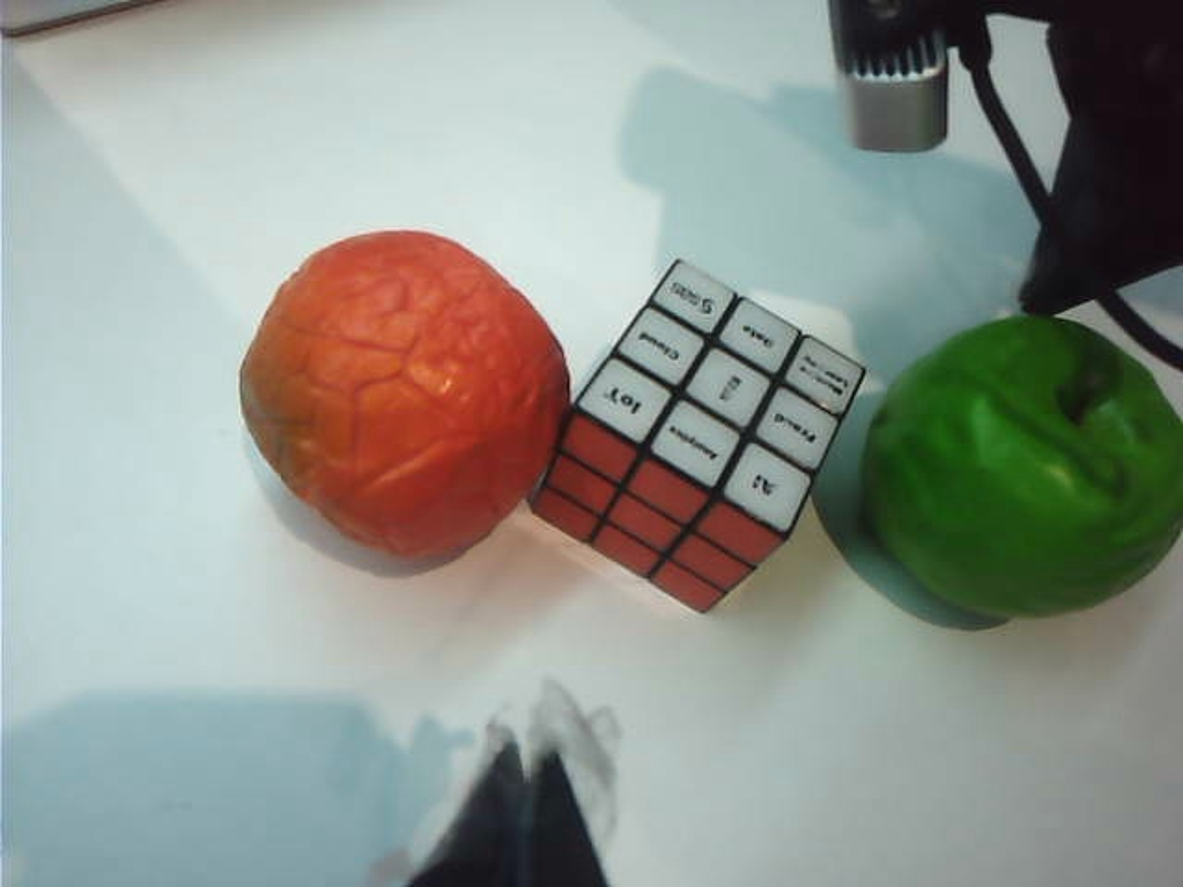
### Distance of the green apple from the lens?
7.6in.

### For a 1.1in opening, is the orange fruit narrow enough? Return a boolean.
False

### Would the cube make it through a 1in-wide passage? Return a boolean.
False

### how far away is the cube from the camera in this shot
7.5in.

